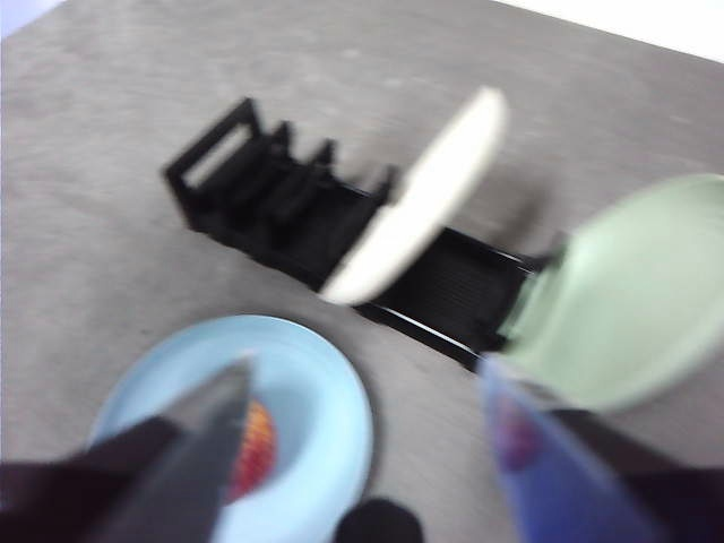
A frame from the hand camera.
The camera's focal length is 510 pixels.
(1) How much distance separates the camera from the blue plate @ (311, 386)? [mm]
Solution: 406 millimeters
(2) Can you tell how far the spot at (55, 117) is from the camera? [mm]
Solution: 588 millimeters
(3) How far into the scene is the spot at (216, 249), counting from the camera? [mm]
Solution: 485 millimeters
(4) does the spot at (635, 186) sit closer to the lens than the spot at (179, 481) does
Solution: no
